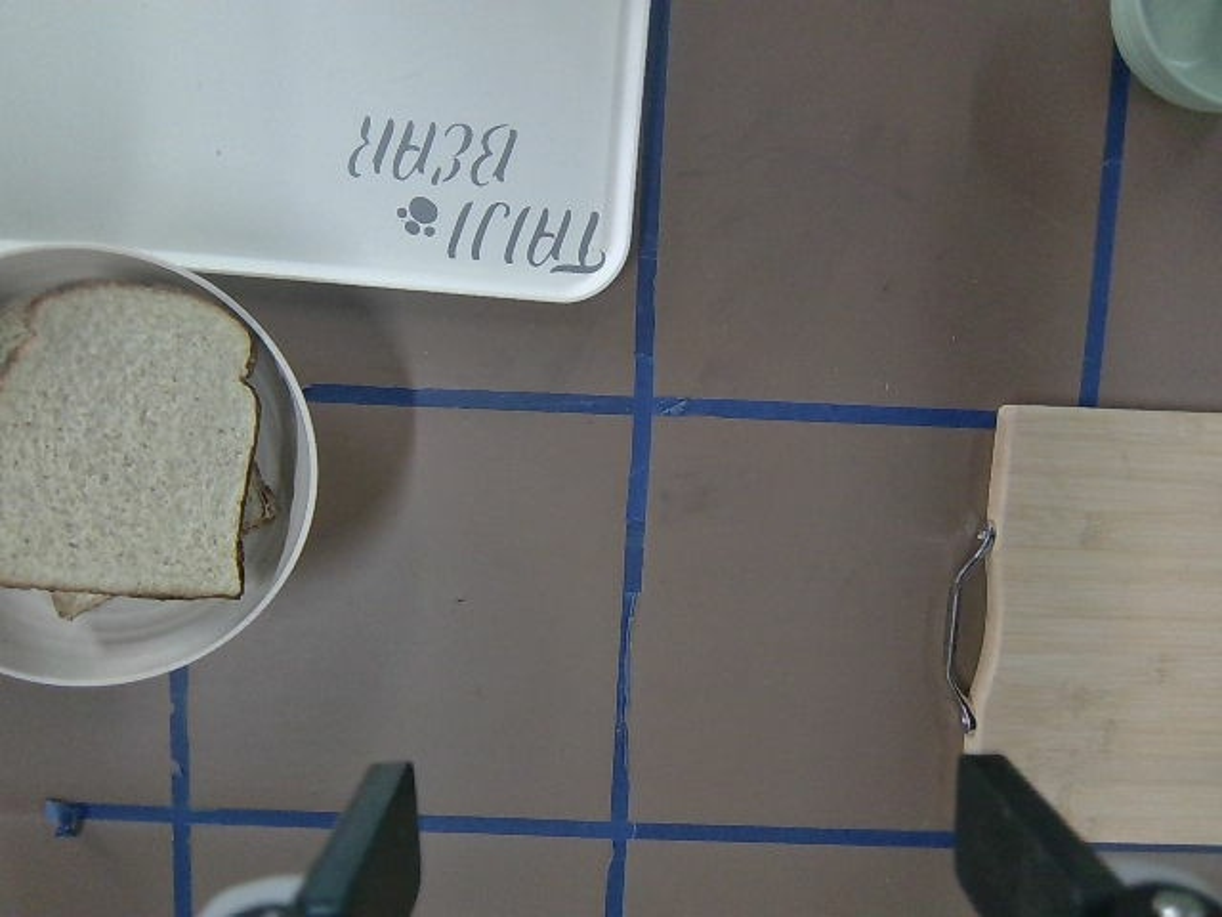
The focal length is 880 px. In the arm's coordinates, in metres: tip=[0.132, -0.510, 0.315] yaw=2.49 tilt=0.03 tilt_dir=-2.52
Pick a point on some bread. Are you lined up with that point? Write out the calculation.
Bread: at (128, 405)
Spot straight below the gripper: (634, 527)
Offset right in the image ≈ -0.227 m
Offset up in the image ≈ 0.070 m
Image right, in the arm's axes = (cos(yaw), sin(yaw)) = (cos(2.49), sin(2.49)) = (-0.795, 0.606)
Image up, in the arm's axes = (-sin(yaw), cos(yaw)) = (-0.606, -0.795)
Move = offset right * image right + offset up * image up = -0.227 * (-0.795, 0.606) + 0.070 * (-0.606, -0.795) = (0.138, -0.193) m
Goal = tip + move = (0.132, -0.510) + (0.138, -0.193) = (0.270, -0.703) m
Length of the move = sqrt(0.138^2 + (-0.193)^2) = 0.237 m
Lined up (within 0.02 m)? 0.237 >= 0.02, so no
